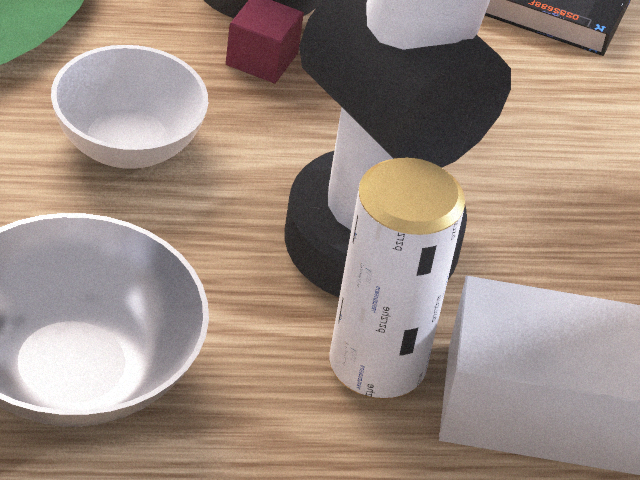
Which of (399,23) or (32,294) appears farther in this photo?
(32,294)

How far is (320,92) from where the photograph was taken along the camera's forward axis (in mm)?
1216

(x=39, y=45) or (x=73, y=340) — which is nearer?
(x=73, y=340)

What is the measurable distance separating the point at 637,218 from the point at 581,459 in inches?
7.74

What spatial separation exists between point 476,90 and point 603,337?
0.144m

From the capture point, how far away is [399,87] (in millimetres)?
988

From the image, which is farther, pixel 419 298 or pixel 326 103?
pixel 326 103

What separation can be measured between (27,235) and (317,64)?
0.591ft

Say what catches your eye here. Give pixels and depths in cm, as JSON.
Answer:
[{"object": "cube", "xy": [264, 39], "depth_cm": 119.6}, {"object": "bowl", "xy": [129, 104], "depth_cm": 118.0}]

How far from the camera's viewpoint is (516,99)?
123.2 centimetres

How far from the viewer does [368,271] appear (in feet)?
3.225

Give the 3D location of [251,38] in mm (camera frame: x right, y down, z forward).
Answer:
(-42, -123, 1200)

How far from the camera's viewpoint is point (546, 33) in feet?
4.200

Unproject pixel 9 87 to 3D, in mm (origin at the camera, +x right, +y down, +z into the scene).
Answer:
(-187, -92, 1188)

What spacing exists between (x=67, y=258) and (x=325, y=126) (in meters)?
0.208

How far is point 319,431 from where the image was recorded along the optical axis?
40.51 inches

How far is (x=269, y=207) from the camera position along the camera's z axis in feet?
3.743

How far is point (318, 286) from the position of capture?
1095 mm
